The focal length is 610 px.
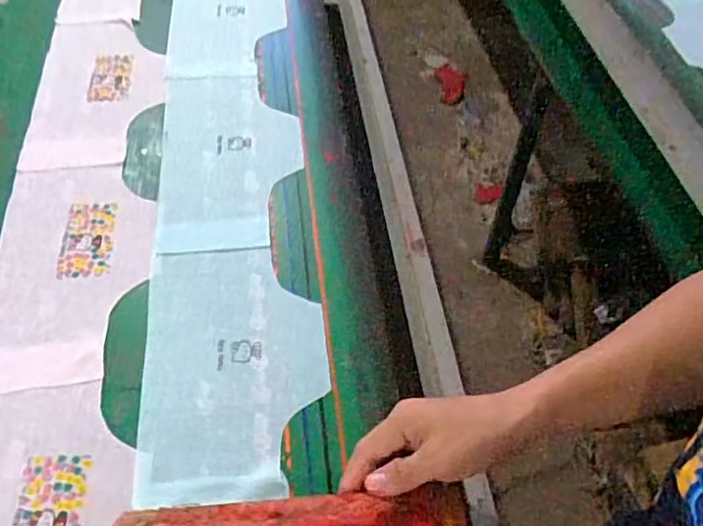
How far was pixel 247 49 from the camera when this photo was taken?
84.9 centimetres

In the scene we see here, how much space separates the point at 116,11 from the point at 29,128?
0.237 meters

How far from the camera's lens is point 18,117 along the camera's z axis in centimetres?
73.9

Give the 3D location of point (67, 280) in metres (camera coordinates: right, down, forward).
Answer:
(-0.283, 0.017, 0.609)

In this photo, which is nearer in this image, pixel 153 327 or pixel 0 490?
pixel 0 490

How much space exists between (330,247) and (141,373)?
8.94 inches

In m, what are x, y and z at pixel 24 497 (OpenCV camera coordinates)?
(-0.261, 0.187, 0.487)

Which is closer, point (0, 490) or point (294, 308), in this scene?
point (0, 490)

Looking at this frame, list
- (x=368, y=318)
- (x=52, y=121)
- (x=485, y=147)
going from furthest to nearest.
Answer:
(x=485, y=147)
(x=52, y=121)
(x=368, y=318)

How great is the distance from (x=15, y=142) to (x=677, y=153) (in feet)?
2.708

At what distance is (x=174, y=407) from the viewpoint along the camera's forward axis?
53.9 centimetres

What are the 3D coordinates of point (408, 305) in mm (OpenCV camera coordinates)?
(61, 45, 644)

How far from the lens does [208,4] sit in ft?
2.984

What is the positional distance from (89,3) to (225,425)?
68.5cm

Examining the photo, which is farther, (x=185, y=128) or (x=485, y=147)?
(x=485, y=147)

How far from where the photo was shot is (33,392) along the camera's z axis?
0.537m

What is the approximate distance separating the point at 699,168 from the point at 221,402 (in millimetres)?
667

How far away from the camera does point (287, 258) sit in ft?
2.143

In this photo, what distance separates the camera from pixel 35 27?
2.790 feet

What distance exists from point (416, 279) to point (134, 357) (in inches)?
11.64

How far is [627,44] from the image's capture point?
96.9 centimetres

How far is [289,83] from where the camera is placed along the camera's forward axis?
83.6 cm

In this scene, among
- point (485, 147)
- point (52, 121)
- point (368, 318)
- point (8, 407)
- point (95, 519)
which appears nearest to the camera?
point (95, 519)
